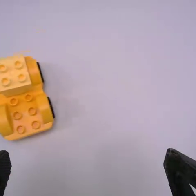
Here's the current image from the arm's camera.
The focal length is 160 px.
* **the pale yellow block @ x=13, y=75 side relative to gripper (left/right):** left
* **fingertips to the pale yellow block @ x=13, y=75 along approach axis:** 3.6 in
